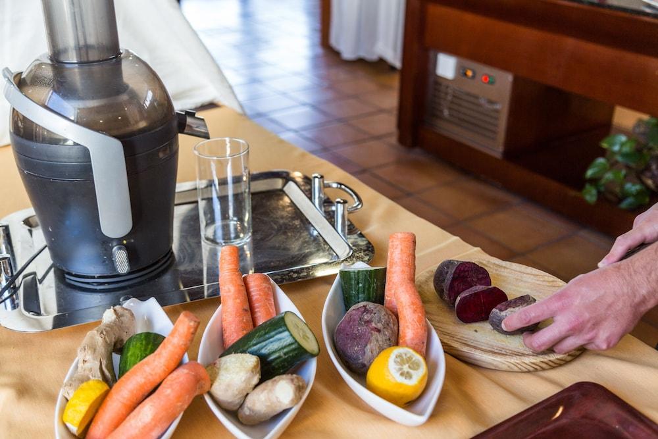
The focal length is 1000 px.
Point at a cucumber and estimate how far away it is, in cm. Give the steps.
Position in the image: (278, 344)
Endpoints: (220, 356), (314, 337)
Span in the image = sqrt((314 - 220)**2 + (356 - 337)**2) = 96 px
True span ~ 10.6 cm
Distance from the camera = focal length * true span / span in the image = 1000 * 10.6 / 96 = 110.4 cm
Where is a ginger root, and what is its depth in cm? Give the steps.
Position in the image: (101, 349)
Endpoints: (68, 399), (127, 309)
Span in the image = sqrt((127 - 68)**2 + (399 - 309)**2) = 108 px
True span ~ 12.2 cm
Distance from the camera = focal length * true span / span in the image = 1000 * 12.2 / 108 = 113.0 cm
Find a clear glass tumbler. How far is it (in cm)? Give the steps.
Position in the image: (223, 190)
Endpoints: (220, 137), (227, 244)
Span in the image = sqrt((227 - 220)**2 + (244 - 137)**2) = 107 px
True span ~ 15.5 cm
Distance from the camera = focal length * true span / span in the image = 1000 * 15.5 / 107 = 144.9 cm
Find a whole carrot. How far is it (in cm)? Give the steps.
Position in the image: (232, 297)
Endpoints: (228, 245), (236, 339)
Span in the image = sqrt((236 - 228)**2 + (339 - 245)**2) = 94 px
True span ~ 11.3 cm
Distance from the camera = focal length * true span / span in the image = 1000 * 11.3 / 94 = 120.2 cm
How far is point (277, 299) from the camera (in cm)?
124.9
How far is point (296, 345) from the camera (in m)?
1.101
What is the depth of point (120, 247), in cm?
131.5
